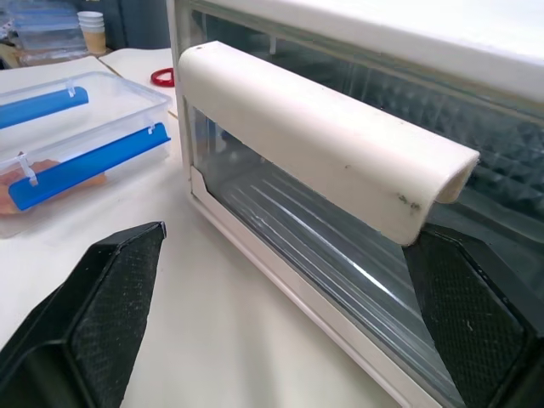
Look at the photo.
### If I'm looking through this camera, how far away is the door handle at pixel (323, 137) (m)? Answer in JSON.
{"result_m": 0.098}

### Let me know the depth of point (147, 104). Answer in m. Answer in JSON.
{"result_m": 0.372}

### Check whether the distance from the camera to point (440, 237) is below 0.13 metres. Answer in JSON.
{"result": true}

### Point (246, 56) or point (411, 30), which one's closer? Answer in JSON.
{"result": "point (411, 30)"}

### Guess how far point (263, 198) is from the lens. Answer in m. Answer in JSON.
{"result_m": 0.262}

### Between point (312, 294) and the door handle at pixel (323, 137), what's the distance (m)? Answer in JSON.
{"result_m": 0.119}

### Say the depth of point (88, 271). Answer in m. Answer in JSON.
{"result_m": 0.067}

